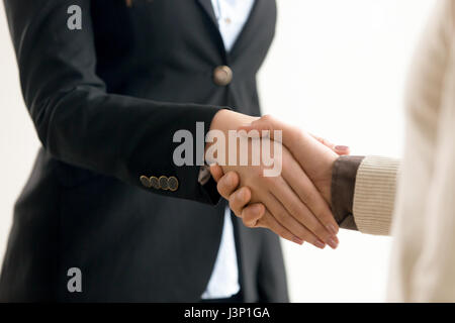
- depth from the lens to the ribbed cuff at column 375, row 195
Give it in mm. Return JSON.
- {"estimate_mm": 898}
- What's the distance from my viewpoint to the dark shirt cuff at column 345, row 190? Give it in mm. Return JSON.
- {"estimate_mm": 925}
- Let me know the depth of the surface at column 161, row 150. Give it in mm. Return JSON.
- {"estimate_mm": 903}
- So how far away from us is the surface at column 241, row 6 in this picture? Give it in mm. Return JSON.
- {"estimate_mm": 1026}
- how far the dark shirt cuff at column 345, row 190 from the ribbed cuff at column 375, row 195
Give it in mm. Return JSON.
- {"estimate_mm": 38}
